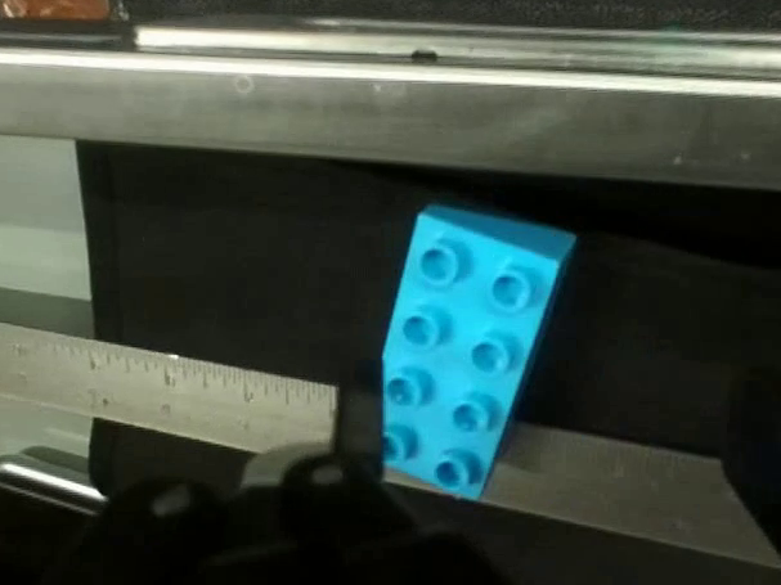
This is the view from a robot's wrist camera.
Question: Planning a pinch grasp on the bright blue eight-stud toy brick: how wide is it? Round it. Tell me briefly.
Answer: Maybe 3cm.

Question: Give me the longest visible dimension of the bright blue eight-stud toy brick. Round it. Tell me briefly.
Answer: Roughly 7cm.

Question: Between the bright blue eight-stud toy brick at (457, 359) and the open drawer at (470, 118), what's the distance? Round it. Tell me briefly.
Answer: Around 6cm, point to point.

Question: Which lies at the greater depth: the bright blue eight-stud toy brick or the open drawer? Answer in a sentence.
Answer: The bright blue eight-stud toy brick, it's more distant.

